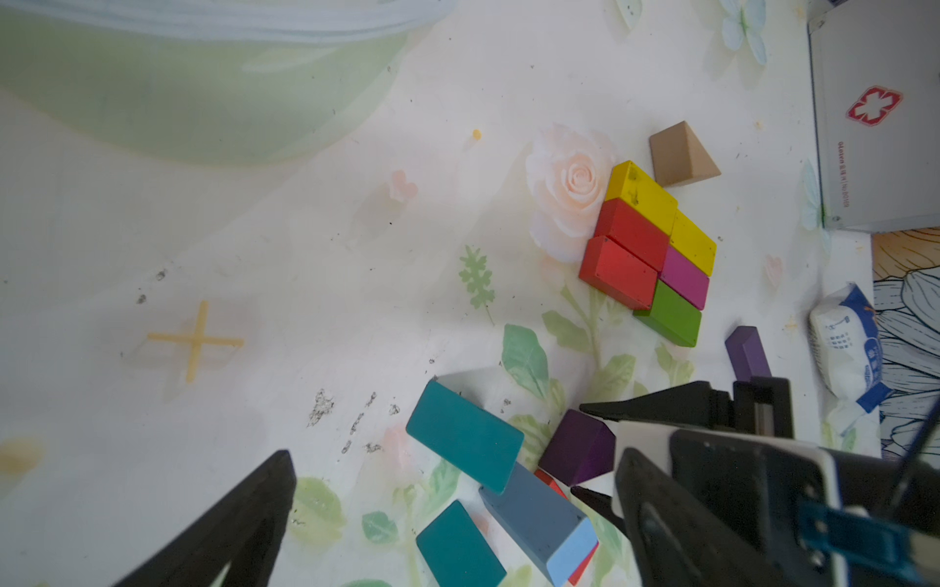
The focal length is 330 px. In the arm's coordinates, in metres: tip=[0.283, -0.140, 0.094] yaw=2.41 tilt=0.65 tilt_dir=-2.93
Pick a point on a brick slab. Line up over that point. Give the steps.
Brick slab: at (649, 249)
Where the gripper would land: (392, 392)
Gap right in the picture ≈ 0.192 m
Gap up in the picture ≈ 0.081 m
Picture right, in the arm's axes = (cos(yaw), sin(yaw)) = (cos(2.41), sin(2.41)) = (-0.744, 0.668)
Picture up, in the arm's axes = (-sin(yaw), cos(yaw)) = (-0.668, -0.744)
Move = gap right × picture right + gap up × picture up = 0.192 × (-0.744, 0.668) + 0.081 × (-0.668, -0.744) = (-0.197, 0.068) m
New position = tip + move = (0.283, -0.140) + (-0.197, 0.068) = (0.086, -0.072) m
Length of the move = √((-0.197)² + 0.068²) = 0.208 m
Lined up before the move (within 0.02 m)? 0.208 ≥ 0.02, so no
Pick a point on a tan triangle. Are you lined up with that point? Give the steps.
Tan triangle: at (681, 155)
Where the gripper would land: (392, 392)
Gap right in the picture ≈ 0.224 m
Gap up in the picture ≈ 0.152 m
Picture right, in the arm's axes = (cos(yaw), sin(yaw)) = (cos(2.41), sin(2.41)) = (-0.744, 0.668)
Picture up, in the arm's axes = (-sin(yaw), cos(yaw)) = (-0.668, -0.744)
Move = gap right × picture right + gap up × picture up = 0.224 × (-0.744, 0.668) + 0.152 × (-0.668, -0.744) = (-0.268, 0.037) m
New position = tip + move = (0.283, -0.140) + (-0.268, 0.037) = (0.015, -0.103) m
Length of the move = √((-0.268)² + 0.037²) = 0.271 m
Lined up (within 0.02 m)? 0.271 ≥ 0.02, so no
